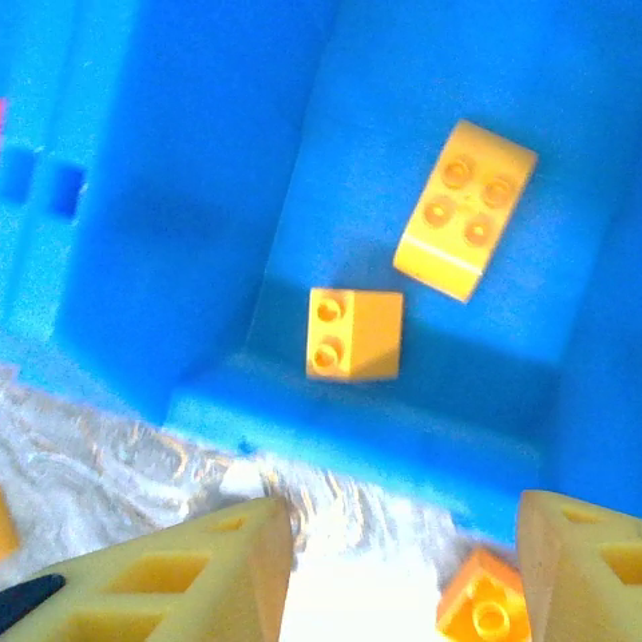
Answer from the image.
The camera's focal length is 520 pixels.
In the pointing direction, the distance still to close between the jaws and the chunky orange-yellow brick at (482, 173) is 121 millimeters.
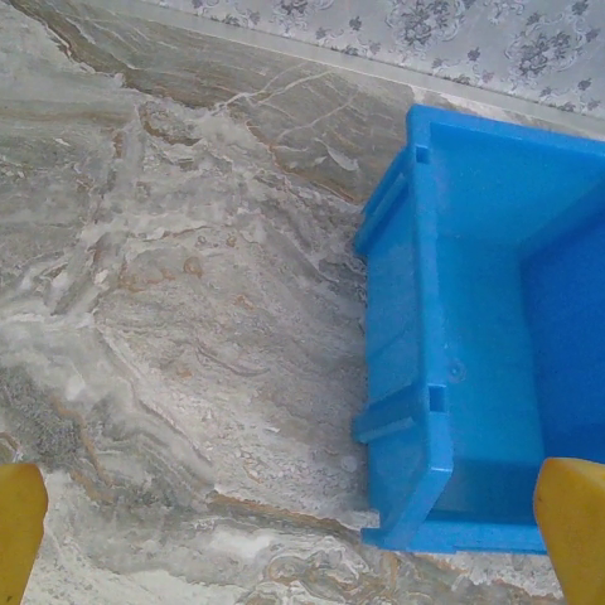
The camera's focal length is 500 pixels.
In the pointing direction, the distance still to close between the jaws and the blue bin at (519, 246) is 304 millimeters.
